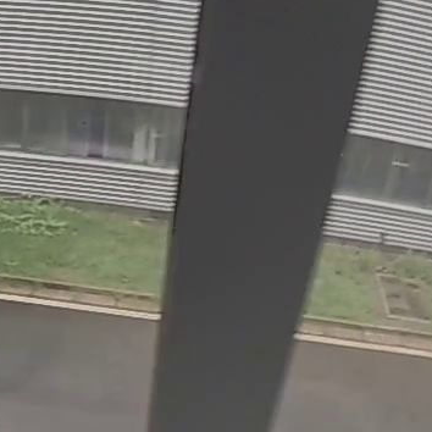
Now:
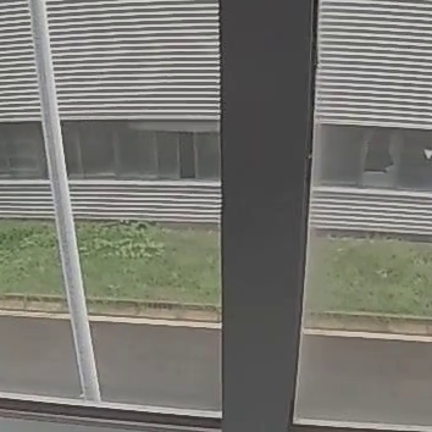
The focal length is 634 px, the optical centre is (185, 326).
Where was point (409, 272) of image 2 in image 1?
[365, 424]
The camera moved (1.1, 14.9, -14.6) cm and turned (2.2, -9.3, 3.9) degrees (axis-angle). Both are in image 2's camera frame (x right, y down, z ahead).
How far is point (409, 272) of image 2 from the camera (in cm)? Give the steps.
In image 1: (365, 424)
Lens distortion: too large to triangulate
Depth by eye: about 65.0 cm
